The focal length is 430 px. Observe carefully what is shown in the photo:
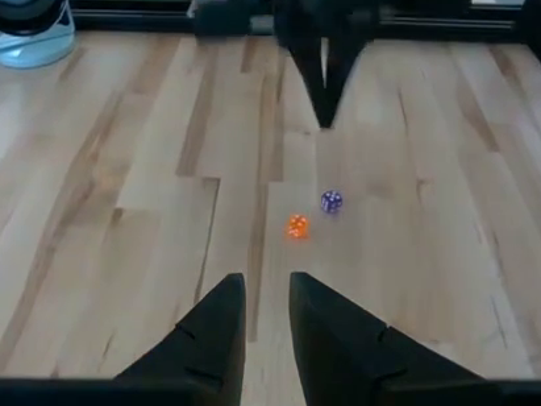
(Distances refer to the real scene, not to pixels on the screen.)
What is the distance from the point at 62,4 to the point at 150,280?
13.90 inches

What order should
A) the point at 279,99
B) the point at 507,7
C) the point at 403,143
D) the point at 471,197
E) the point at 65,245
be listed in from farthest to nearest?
the point at 507,7
the point at 279,99
the point at 403,143
the point at 471,197
the point at 65,245

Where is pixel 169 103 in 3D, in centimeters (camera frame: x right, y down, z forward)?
(-11.3, -11.0, 46.7)

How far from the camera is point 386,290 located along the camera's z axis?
0.318 metres

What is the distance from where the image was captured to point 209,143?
1.390ft

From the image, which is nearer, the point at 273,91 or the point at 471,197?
the point at 471,197

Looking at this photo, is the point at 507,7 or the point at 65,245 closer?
the point at 65,245

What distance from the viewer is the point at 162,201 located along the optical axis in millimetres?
369

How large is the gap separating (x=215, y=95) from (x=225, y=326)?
1.424ft

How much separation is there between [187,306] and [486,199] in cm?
27.2

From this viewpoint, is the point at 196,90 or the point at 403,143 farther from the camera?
the point at 196,90

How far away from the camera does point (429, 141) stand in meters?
0.441

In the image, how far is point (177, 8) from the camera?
596 millimetres

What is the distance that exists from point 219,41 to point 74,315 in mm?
410

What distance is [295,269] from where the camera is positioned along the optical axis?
0.327 metres

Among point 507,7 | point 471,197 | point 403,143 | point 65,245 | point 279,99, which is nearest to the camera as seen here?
point 65,245

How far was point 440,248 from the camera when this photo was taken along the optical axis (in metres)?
0.348

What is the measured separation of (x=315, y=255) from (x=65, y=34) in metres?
0.442

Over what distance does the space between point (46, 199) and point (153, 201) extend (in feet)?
0.317

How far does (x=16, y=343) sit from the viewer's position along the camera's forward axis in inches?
10.70

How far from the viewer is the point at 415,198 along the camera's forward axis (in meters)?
0.384

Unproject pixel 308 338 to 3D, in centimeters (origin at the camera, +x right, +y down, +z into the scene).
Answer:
(0.8, 2.8, 8.8)

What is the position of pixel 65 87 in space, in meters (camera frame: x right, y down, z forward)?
(-0.242, -0.136, 0.482)
